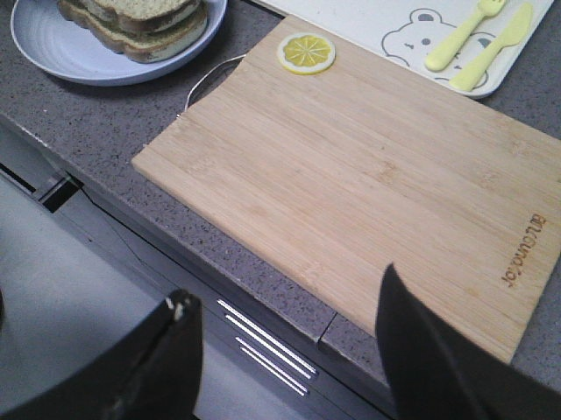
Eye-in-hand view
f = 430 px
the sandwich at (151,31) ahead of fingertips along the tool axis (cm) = 36.1
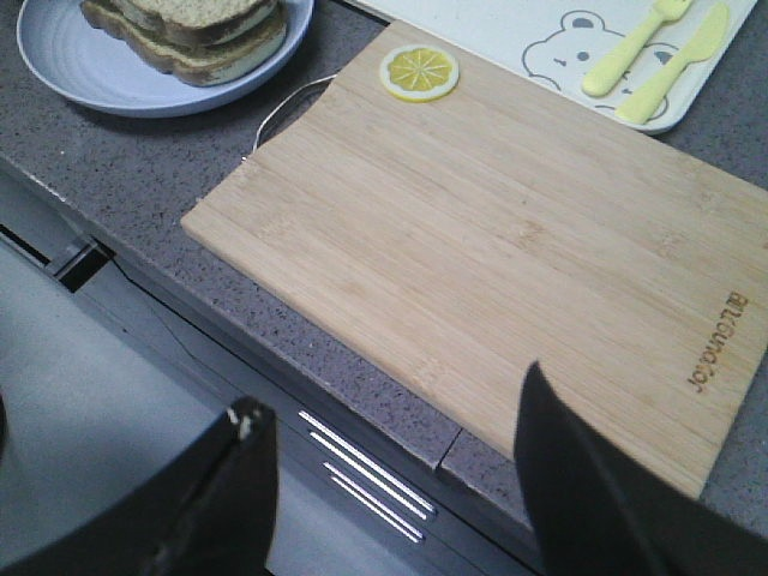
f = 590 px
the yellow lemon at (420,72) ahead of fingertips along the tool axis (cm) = 36.0
